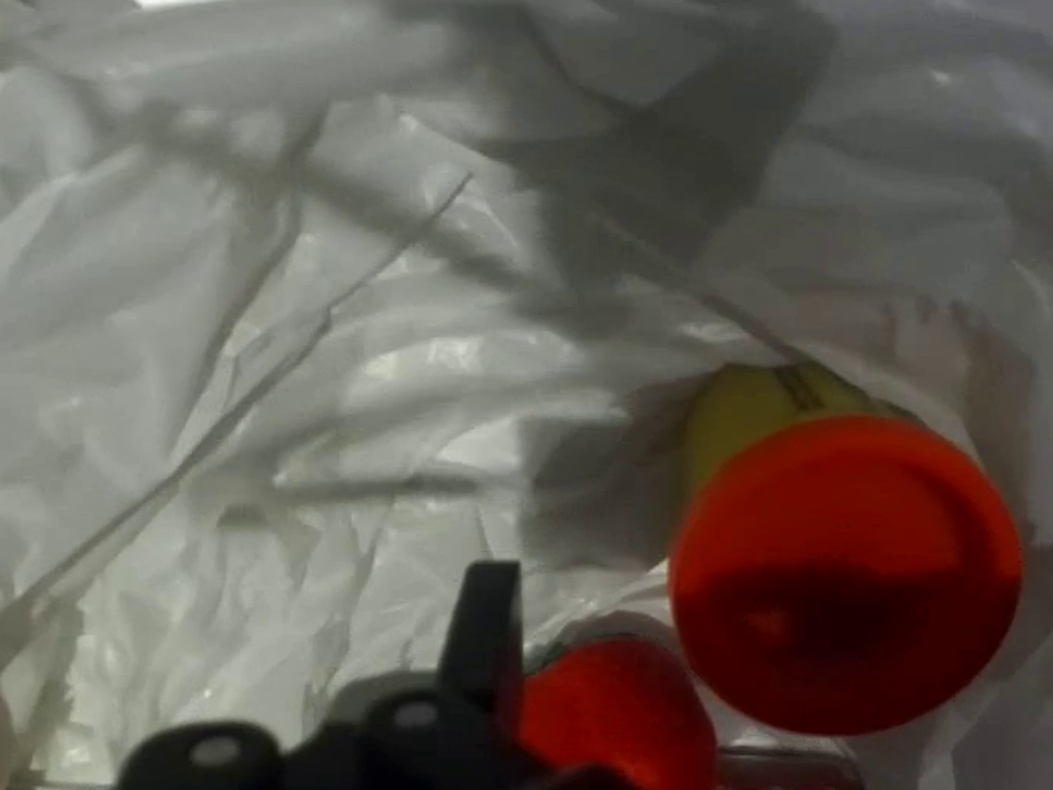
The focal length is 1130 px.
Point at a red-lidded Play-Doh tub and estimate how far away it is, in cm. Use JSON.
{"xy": [849, 563], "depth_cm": 16.3}
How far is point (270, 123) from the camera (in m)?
0.15
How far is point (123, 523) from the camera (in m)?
0.19
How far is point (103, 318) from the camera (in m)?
0.16
